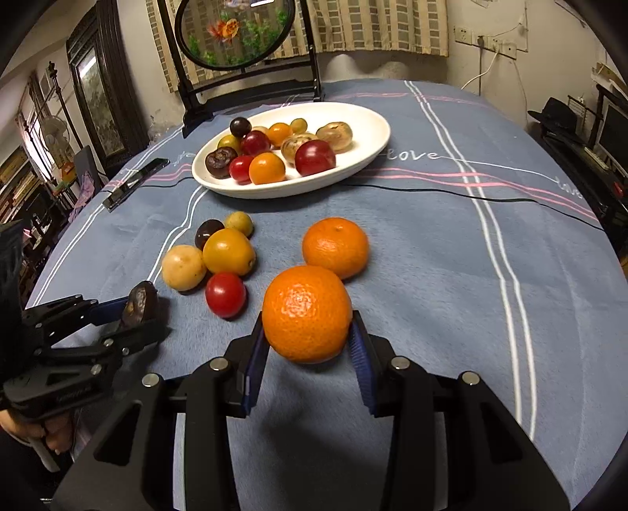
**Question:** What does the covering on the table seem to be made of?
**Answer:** Woven fabric

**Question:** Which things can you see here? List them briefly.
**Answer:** There are oranges, small round fruits or tomatoes, an oval plate, a blue cloth, black gripper jaws, a framed round ornament and a curtain.

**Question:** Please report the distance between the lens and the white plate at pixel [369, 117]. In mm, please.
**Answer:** Maybe 285 mm.

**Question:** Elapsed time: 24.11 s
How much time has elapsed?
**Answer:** The elapsed time is 24.11 seconds.

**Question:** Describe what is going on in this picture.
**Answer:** A black gripper is closing around an orange on a cloth-covered table, with more small round produce nearby and on an oval plate.

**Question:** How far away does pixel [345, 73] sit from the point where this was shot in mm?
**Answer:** Roughly 886 mm from the viewpoint.

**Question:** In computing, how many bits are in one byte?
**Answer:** Eight bits

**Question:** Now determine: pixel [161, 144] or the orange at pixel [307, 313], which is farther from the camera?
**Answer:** Pixel [161, 144] sits farther back.

